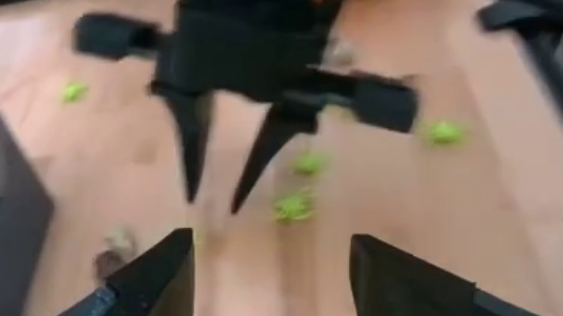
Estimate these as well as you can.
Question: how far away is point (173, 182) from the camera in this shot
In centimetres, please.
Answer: Roughly 33.4 cm

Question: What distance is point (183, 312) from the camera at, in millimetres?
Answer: Roughly 87 mm

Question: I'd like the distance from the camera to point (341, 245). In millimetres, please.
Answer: Roughly 284 mm

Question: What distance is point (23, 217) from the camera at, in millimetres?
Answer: Roughly 288 mm

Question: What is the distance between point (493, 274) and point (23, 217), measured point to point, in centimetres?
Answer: Roughly 28.8 cm

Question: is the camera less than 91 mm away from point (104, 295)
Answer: Yes

